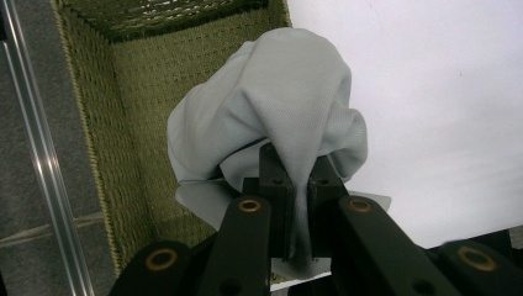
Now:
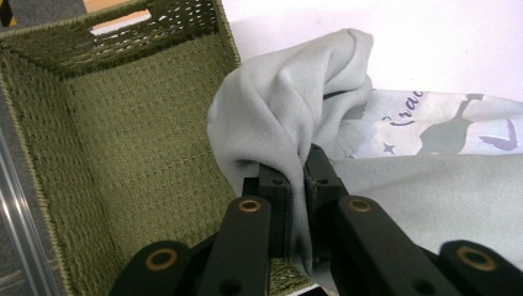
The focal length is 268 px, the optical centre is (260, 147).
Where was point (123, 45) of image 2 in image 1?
[174, 12]
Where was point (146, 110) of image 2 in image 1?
[188, 81]
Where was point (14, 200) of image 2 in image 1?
[47, 159]
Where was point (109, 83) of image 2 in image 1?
[154, 50]
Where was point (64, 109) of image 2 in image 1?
[111, 72]
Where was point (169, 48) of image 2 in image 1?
[216, 20]
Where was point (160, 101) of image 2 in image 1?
[203, 73]
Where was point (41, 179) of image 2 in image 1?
[92, 136]
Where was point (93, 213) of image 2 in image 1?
[132, 176]
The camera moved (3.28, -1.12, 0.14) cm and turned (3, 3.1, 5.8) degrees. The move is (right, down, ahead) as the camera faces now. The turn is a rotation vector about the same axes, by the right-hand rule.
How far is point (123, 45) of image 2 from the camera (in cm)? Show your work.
Match in image 1: (174, 12)
Lens distortion: small
Without the rotation = (174, 12) rotated by (-3, -3.1, -5.8) degrees = (147, 37)
Parallax in x = 147 − 123 = 24 px
Pixels from centre = 147 − 260 = -113 px
Depth = (focal length × move right − pixels from centre × move ahead) / parallax = (268 × 3.28 − (-113) × 0.14) / 24 = (879.04 − (-15.82)) / 24 = 894.86 / 24 = 37.3 cm
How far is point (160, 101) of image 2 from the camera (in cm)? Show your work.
Match in image 1: (203, 73)
Lens distortion: small
Without the rotation = (203, 73) rotated by (-3, -3.1, -5.8) degrees = (182, 94)
Parallax in x = 182 − 160 = 22 px
Pixels from centre = 182 − 260 = -78 px
Depth = (focal length × move right − pixels from centre × move ahead) / parallax = (268 × 3.28 − (-78) × 0.14) / 22 = (879.04 − (-10.92)) / 22 = 889.96 / 22 = 40.5 cm
